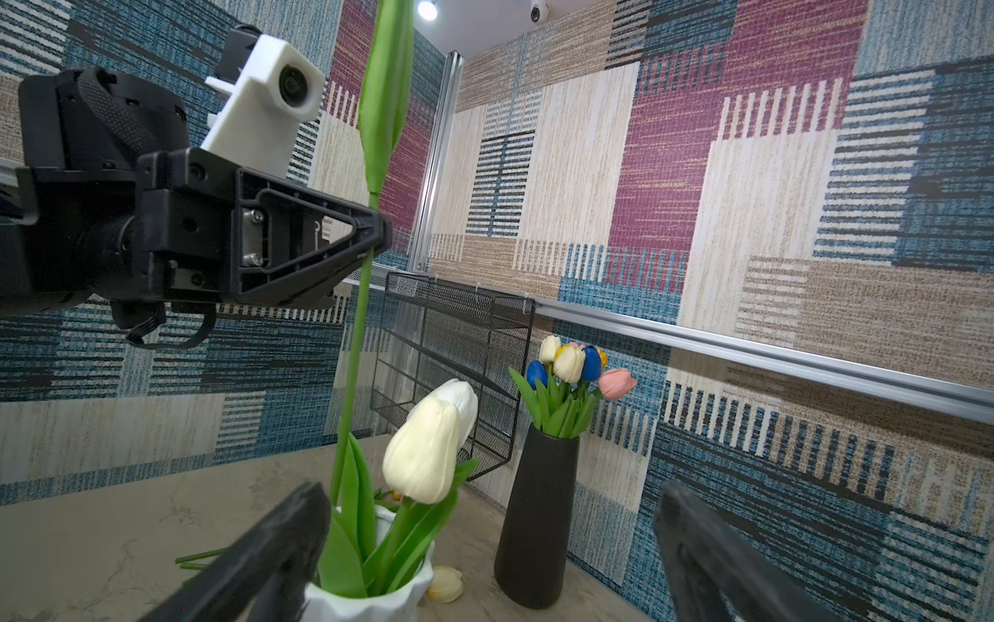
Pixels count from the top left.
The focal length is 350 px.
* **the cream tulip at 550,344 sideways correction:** 9.3 centimeters right
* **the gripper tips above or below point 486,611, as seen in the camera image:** above
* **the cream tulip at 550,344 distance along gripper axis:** 37.9 centimeters
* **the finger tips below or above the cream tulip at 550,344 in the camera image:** below
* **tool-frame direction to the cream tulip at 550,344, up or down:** down
